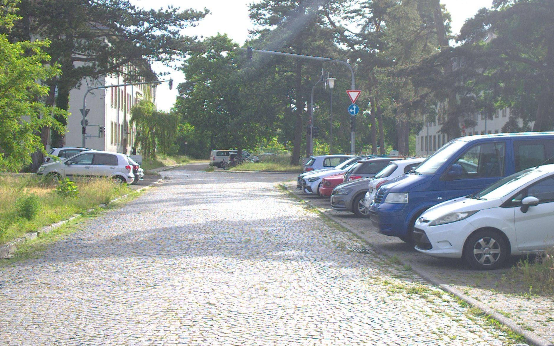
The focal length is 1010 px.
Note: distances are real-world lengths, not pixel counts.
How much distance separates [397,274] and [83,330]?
241 inches

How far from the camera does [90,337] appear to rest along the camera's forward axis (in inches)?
322

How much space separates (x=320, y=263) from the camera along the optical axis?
575 inches

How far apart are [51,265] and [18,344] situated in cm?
594

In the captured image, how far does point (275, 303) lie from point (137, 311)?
1502mm

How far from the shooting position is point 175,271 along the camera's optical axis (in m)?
13.0

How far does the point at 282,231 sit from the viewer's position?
19.6 meters

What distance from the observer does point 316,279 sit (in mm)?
12808

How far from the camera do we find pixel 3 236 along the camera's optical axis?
16.0 m

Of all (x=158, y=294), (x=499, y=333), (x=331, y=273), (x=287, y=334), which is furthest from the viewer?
(x=331, y=273)

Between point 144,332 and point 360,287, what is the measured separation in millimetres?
4115

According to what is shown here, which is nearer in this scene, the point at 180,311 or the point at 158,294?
the point at 180,311

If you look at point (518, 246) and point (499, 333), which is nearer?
point (499, 333)

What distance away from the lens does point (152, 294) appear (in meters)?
10.8

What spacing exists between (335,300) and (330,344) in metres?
2.61

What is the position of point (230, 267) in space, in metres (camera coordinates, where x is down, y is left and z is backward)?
(1.25, 0.62, -13.41)

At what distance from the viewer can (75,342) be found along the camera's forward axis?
7979 mm

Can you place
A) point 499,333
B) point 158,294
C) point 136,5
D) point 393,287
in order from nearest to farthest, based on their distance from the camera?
point 499,333 → point 158,294 → point 393,287 → point 136,5

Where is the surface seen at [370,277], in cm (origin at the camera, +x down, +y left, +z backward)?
(136, -122, -1317)

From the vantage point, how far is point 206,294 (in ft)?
35.7

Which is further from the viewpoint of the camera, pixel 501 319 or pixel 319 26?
pixel 319 26

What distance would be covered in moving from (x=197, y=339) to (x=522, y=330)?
9.94ft

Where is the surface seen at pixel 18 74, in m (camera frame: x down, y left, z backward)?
(-3.59, 9.45, -36.76)
